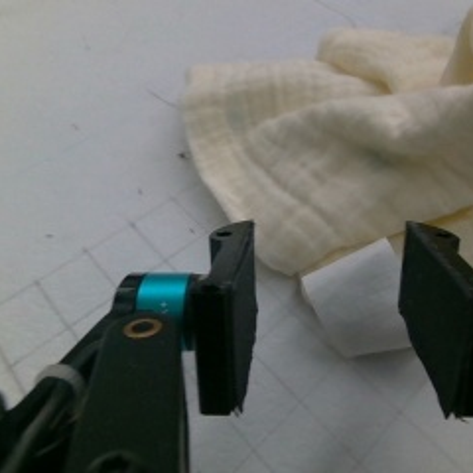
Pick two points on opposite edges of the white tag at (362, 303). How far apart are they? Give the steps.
Actual span ≈ 3.3 cm
Edges: (343, 259), (385, 352)
Apparent span = √((385 − 343)² + (352 − 259)²) = 102 px
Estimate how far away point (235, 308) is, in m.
0.075
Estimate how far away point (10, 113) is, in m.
0.207
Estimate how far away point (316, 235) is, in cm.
14.3
